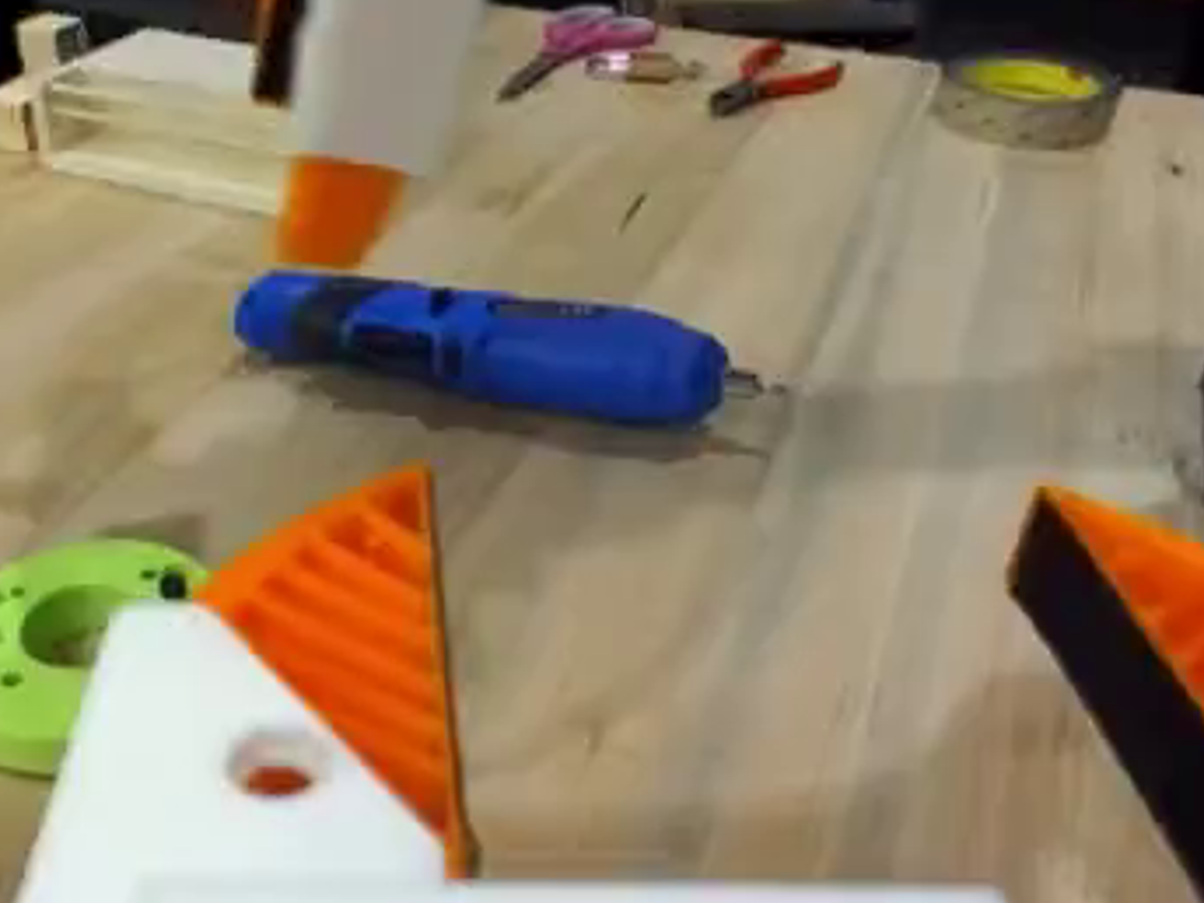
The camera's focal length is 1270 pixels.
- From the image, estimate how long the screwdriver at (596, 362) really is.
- About 0.223 meters.
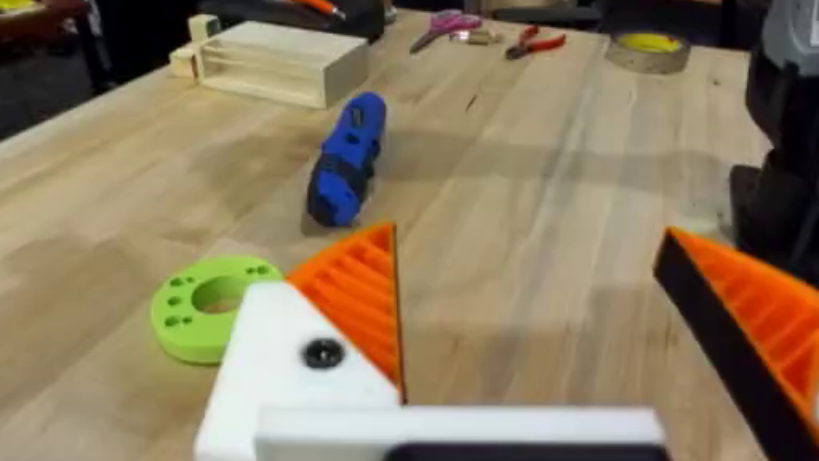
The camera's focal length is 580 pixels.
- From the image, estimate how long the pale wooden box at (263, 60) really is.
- About 0.211 meters.
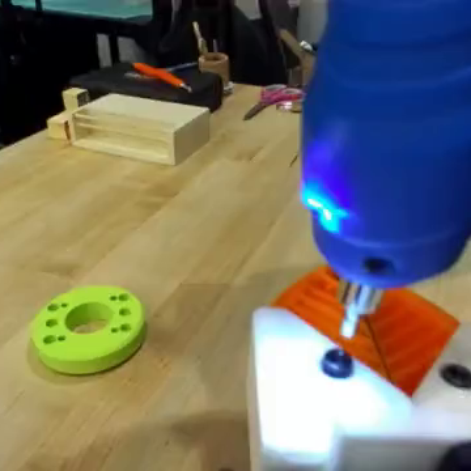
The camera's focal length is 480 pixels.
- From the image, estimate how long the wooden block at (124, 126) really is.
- About 0.215 meters.
